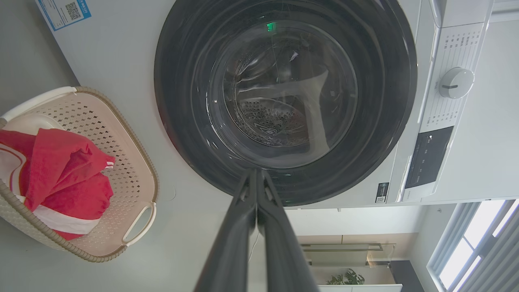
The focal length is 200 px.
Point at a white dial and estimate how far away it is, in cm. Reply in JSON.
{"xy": [455, 82], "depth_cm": 30.4}
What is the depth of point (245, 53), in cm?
38.4
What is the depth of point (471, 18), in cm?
26.6
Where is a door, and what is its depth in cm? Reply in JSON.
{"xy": [183, 101], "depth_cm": 37.2}
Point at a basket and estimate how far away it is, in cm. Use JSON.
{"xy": [134, 162], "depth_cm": 44.0}
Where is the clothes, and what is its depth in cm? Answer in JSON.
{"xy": [65, 170], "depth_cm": 29.7}
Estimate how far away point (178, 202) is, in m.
0.56
